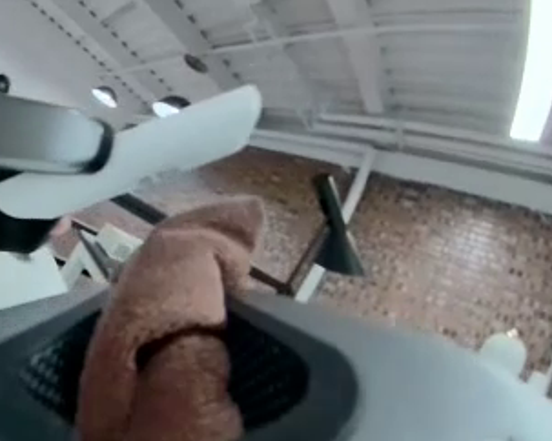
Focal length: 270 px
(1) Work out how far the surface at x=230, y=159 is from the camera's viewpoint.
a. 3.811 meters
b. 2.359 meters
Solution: a
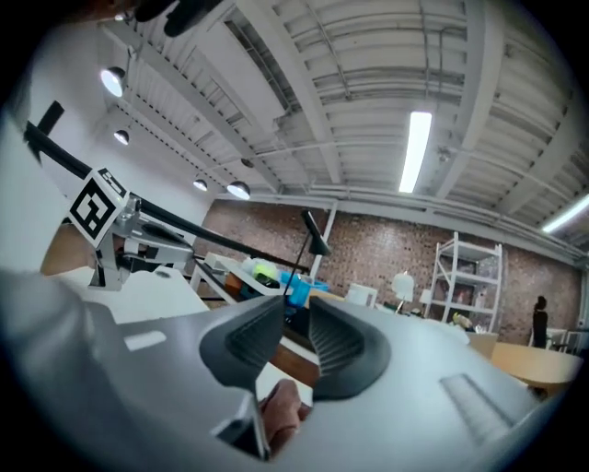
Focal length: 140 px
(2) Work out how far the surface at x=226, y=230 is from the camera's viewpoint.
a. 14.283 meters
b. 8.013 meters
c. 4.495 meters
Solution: c
